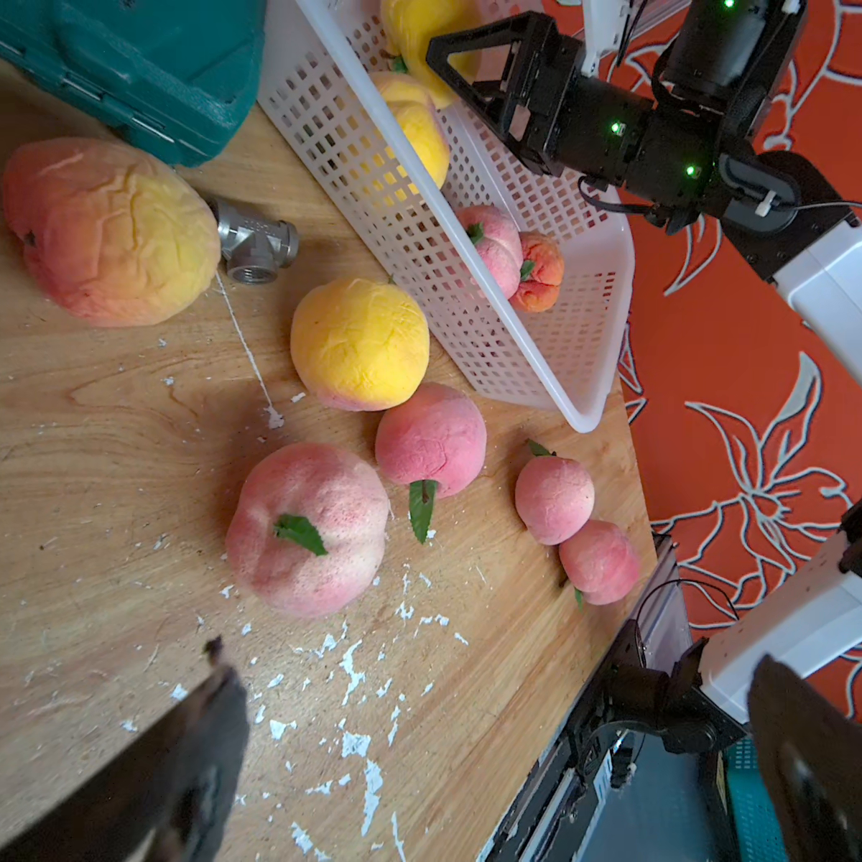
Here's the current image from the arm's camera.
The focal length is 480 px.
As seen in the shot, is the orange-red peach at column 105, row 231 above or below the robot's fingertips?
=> The orange-red peach at column 105, row 231 appears above the robot's fingertips in the shot.
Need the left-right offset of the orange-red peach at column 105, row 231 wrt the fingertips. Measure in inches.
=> That's 5.9 inches to the left.
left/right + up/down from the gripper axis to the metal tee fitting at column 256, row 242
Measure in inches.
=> Move the gripper 5.2 inches to the left and 1.8 inches up.
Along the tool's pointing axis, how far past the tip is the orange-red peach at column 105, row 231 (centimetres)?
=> That'd be 14.0 centimetres.
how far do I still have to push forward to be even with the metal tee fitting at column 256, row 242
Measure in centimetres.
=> I'd say 23.2 centimetres.
